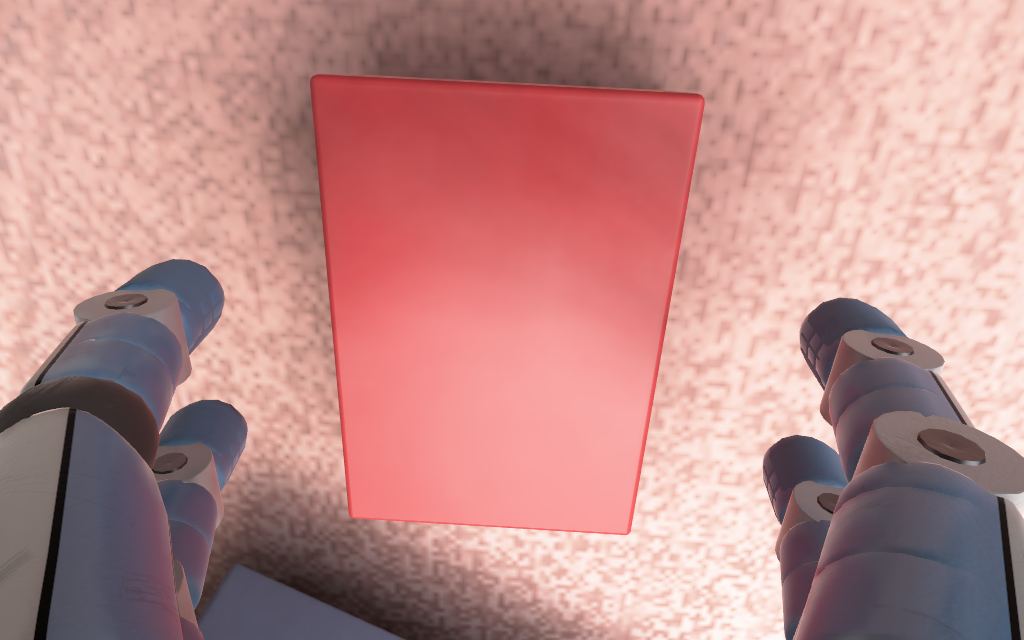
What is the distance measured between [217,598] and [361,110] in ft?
0.56

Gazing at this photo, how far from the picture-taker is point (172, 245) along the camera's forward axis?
189mm

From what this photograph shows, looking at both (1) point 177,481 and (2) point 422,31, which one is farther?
(2) point 422,31

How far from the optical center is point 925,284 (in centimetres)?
18.5

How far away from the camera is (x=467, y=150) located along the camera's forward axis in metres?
0.13

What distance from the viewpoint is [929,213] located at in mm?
176

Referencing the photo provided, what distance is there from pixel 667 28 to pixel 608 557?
202 millimetres

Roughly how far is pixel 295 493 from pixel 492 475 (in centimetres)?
10.8

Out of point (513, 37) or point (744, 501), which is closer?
point (513, 37)

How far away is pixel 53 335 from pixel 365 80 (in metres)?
0.17

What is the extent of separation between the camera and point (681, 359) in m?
0.20

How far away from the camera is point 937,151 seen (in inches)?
6.64

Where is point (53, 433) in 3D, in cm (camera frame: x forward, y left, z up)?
(6.4, 5.3, -1.3)

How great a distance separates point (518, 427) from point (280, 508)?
0.436ft

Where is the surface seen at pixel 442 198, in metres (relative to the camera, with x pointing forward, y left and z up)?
(0.135, 0.017, 0.029)

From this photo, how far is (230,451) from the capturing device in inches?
5.19

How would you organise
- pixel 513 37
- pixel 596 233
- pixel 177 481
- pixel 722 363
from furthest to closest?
pixel 722 363 > pixel 513 37 > pixel 596 233 > pixel 177 481

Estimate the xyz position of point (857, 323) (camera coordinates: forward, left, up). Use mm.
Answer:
(110, -69, -1)

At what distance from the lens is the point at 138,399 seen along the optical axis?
0.08 metres

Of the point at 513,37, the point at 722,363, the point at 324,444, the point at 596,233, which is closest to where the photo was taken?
the point at 596,233

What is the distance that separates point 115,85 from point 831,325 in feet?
0.68

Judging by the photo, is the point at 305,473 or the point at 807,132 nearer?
the point at 807,132

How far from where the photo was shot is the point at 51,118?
174mm
